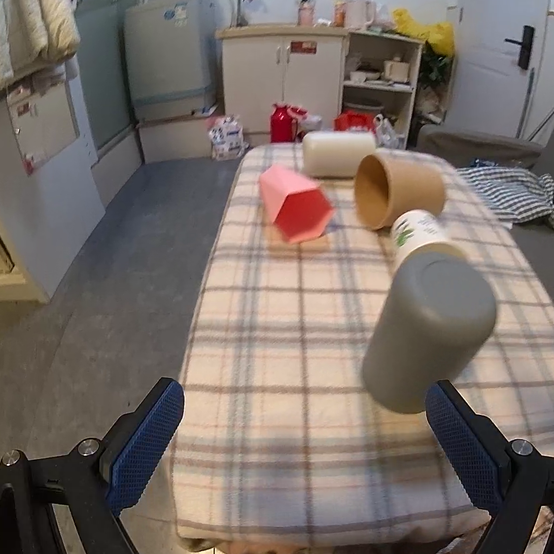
Q: For a person standing opposite the camera and facing it, which side of the pink hexagonal cup near 297,205 is the brown paper cup near 392,184 on from their point of view, left or right?
A: left
Q: If the wrist rolled 180 degrees so the camera is upside down, would the pink hexagonal cup near 297,205 show up to the right or left of the white printed cup near 415,232?
A: right
